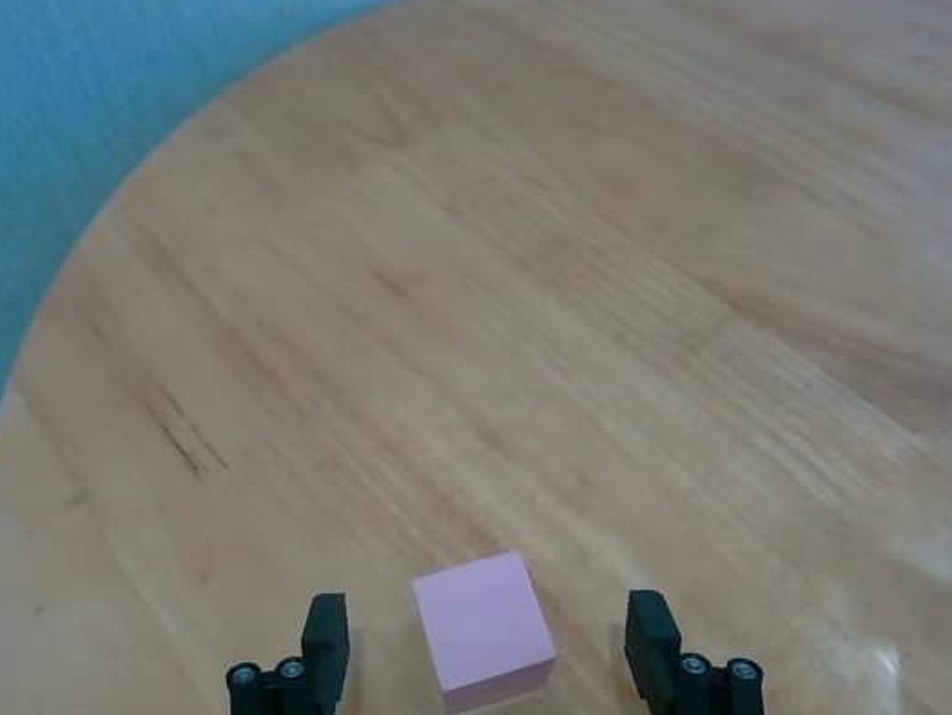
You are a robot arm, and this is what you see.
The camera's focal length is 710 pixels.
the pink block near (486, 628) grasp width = 2.9 cm
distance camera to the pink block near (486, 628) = 17.6 cm
